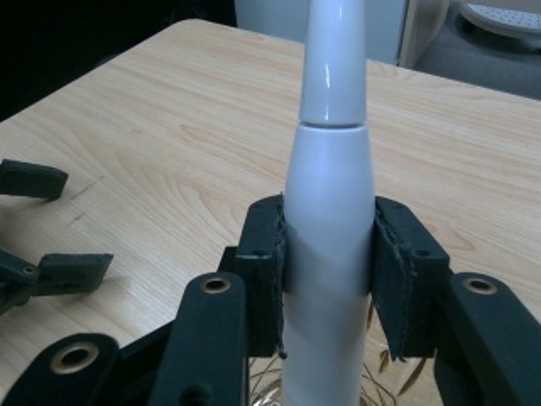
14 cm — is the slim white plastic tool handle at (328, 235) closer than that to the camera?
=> Yes
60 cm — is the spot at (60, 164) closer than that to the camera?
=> Yes
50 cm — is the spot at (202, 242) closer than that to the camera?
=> Yes
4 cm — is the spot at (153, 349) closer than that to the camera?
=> No
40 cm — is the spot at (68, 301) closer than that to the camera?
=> Yes
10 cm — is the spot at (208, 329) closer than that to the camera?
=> Yes
